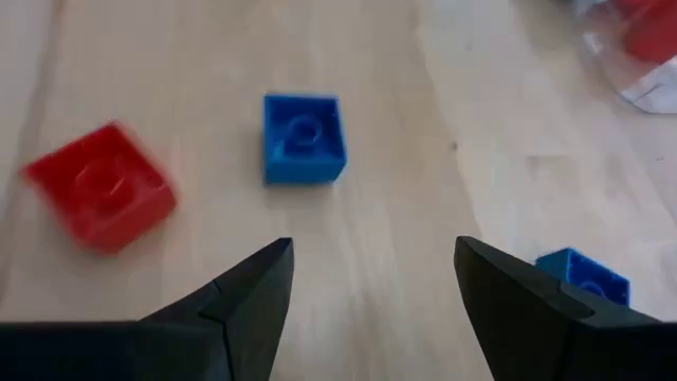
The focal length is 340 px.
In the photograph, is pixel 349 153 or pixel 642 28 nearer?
pixel 349 153

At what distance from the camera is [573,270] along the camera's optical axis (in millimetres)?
150

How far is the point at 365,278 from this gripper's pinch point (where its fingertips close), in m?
0.038

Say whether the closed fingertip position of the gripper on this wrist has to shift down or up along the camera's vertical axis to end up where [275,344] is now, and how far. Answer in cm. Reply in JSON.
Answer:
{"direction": "down", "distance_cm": 2.3}

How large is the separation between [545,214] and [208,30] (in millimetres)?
203

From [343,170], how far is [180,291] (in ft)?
0.276

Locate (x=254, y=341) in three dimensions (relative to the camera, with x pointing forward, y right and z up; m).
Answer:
(0.077, -0.019, -0.034)

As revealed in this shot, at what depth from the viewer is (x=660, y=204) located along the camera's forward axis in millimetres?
212

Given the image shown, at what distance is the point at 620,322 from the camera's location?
0.058m

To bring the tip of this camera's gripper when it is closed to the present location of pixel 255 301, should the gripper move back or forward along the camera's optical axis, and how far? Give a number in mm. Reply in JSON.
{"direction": "back", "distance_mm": 33}

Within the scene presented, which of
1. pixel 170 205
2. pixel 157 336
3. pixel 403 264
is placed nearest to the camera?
pixel 157 336

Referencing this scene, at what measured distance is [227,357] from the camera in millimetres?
64

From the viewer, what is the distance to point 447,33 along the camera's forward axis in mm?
229

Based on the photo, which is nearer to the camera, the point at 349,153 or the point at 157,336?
the point at 157,336

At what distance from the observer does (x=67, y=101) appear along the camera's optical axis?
0.141 m

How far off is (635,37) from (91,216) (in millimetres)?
376

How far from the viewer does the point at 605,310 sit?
2.44 inches

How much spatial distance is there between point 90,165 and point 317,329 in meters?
0.097

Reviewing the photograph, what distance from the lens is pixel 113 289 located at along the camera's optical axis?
117mm

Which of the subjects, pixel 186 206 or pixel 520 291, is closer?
pixel 520 291

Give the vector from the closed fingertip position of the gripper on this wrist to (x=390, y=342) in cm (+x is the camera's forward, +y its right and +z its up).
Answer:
(2.5, 1.0, -4.1)

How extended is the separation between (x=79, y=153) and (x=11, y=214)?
36 millimetres

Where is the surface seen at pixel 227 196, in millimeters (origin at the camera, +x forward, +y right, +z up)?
(142, -46, -2)

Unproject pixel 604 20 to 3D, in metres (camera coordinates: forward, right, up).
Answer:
(0.293, 0.229, 0.148)

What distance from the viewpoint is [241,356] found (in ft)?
0.231

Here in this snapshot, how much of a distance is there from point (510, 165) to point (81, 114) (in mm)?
209

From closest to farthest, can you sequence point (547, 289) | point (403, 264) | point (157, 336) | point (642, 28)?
point (157, 336) → point (547, 289) → point (403, 264) → point (642, 28)
